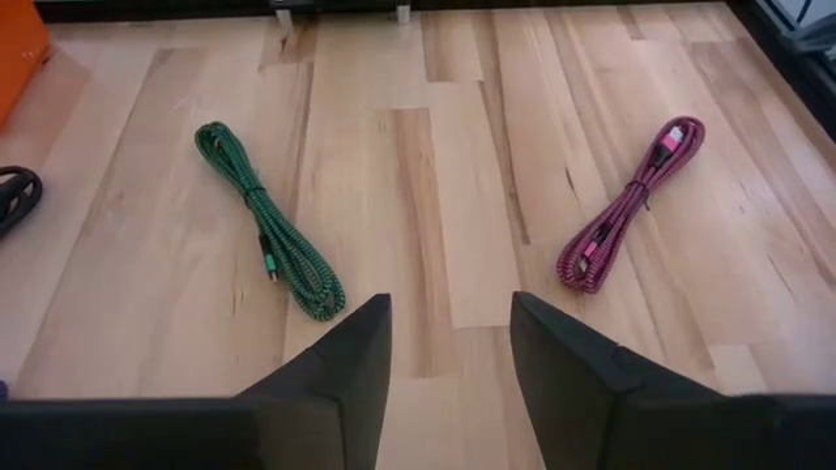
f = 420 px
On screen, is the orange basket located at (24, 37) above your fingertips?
yes
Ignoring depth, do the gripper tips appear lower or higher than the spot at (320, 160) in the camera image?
lower
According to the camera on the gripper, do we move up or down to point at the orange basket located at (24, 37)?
up
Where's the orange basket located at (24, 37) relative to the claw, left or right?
left
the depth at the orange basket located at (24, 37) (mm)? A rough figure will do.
339
